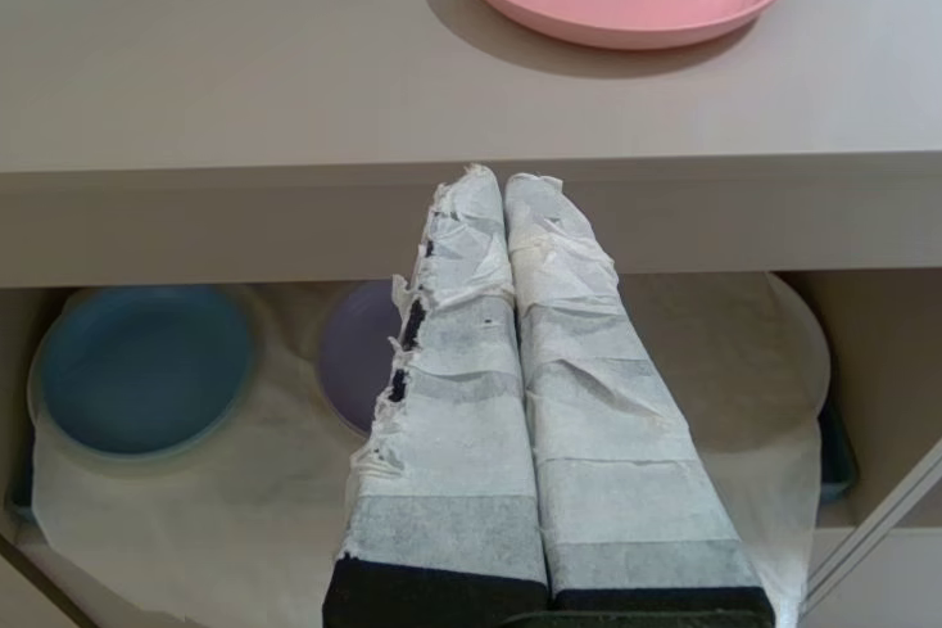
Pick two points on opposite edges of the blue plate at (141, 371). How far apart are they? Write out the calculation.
Actual size: about 19.9 cm
Edges: (37, 371), (249, 371)
Size in pixels = 249 - 37 = 212 px
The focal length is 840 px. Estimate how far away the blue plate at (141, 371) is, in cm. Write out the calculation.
Distance from the camera = focal length * actual size / size in pixels = 840 * 19.9 / 212 = 78.8 cm
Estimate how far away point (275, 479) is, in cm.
77.6
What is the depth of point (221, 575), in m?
0.748
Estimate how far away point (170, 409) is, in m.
0.794
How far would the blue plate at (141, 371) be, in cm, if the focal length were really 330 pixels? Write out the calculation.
Distance from the camera = focal length * actual size / size in pixels = 330 * 19.9 / 212 = 31.0 cm
